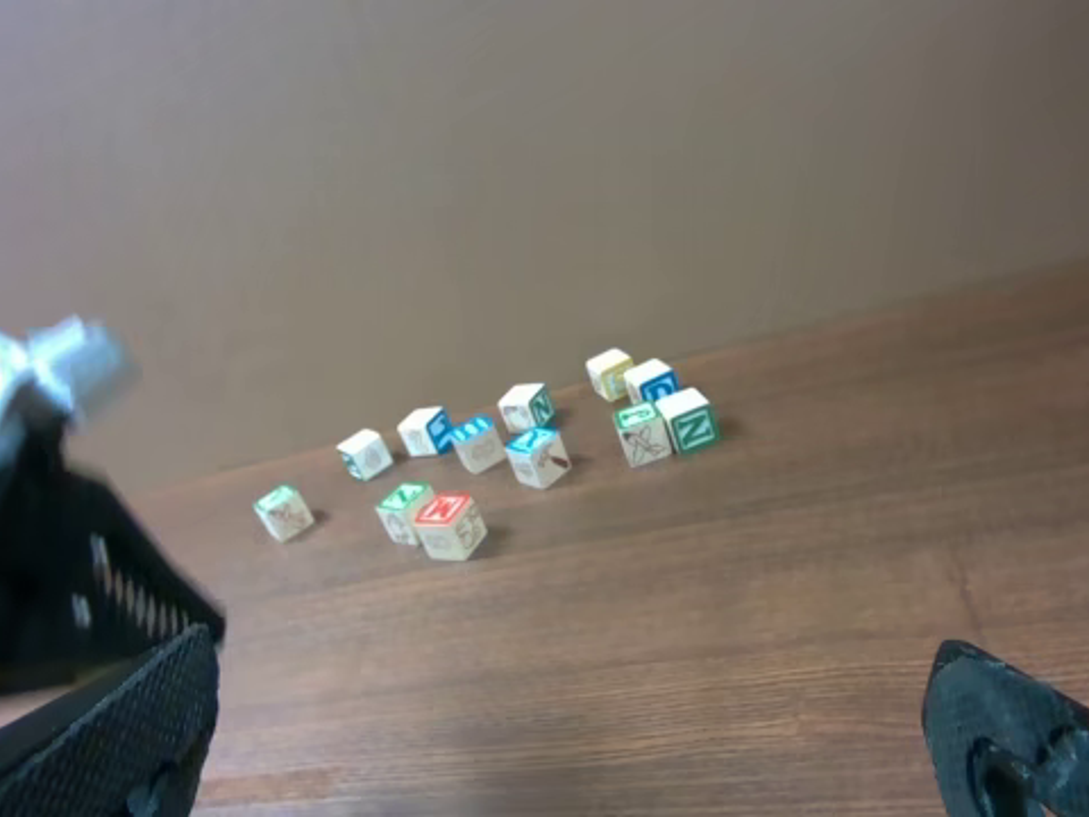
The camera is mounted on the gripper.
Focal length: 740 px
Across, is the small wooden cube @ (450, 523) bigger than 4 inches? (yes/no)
No
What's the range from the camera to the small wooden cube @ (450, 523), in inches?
17.8 inches
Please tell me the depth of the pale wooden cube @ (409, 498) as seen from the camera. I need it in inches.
19.5 inches
